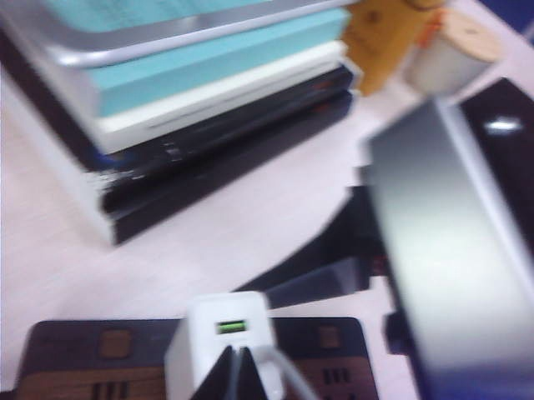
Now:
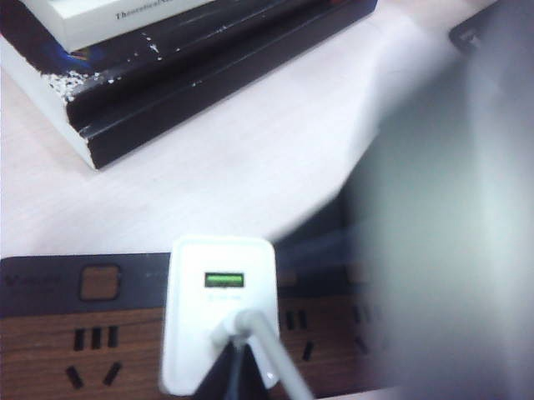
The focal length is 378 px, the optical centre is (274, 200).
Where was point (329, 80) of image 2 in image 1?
[311, 172]
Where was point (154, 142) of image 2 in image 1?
[163, 223]
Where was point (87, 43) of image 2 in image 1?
[119, 148]
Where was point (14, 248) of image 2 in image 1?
[41, 313]
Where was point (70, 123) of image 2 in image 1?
[98, 210]
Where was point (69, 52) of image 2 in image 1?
[103, 155]
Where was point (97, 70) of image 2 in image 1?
[125, 169]
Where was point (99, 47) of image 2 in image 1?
[128, 150]
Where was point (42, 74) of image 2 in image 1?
[81, 173]
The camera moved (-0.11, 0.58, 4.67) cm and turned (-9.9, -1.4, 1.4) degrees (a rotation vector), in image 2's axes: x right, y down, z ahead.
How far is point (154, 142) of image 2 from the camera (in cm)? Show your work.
In image 1: (163, 223)
Lens distortion: small
Without the rotation = (163, 223) rotated by (9.9, 1.4, -1.4) degrees = (172, 160)
Shift in x = 172 - 154 = 18 px
Pixels from centre = 172 - 274 = -102 px
Depth = (focal length * move right - pixels from centre * move ahead) / shift = (378 * (-0.11) - (-102) * 4.67) / 18 = (-41.58 - (-476.34)) / 18 = 434.76 / 18 = 24.2 cm
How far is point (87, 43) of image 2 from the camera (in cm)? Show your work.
In image 1: (119, 148)
Lens distortion: small
Without the rotation = (119, 148) rotated by (9.9, 1.4, -1.4) degrees = (122, 84)
Shift in y = 84 - 43 = 41 px
Pixels from centre = 84 - 200 = -116 px
Depth = (focal length * move down - pixels from centre * move ahead) / shift = (378 * 0.58 - (-116) * 4.67) / 41 = (219.24 - (-541.72)) / 41 = 760.96 / 41 = 18.6 cm
